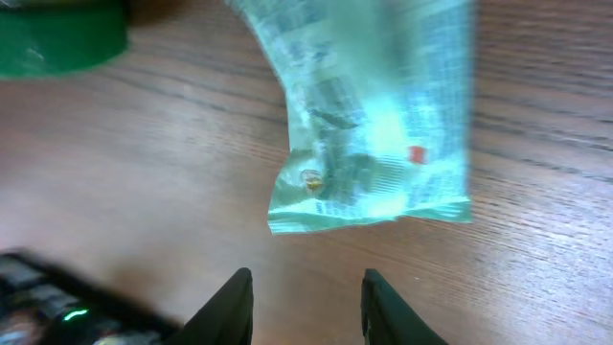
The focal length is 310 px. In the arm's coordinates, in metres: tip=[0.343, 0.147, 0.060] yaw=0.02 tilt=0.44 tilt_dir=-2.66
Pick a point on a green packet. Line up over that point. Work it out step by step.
Green packet: pixel (403, 134)
Going straight down, the gripper lands at: (339, 212)
Gap right in the image ~ 0.017 m
Gap up in the image ~ 0.030 m
Image right, in the arm's axes = (cos(yaw), sin(yaw)) = (cos(0.02), sin(0.02)) = (1.000, 0.020)
Image up, in the arm's axes = (-sin(yaw), cos(yaw)) = (-0.020, 1.000)
Move = gap right * image right + gap up * image up = 0.017 * (1.000, 0.020) + 0.030 * (-0.020, 1.000) = (0.016, 0.030) m
Goal = tip + move = (0.343, 0.147) + (0.016, 0.030) = (0.359, 0.177) m
Distance to move = sqrt(0.016**2 + 0.030**2) = 0.034 m
Already lined up (within 0.02 m)? 0.034 >= 0.02, so no
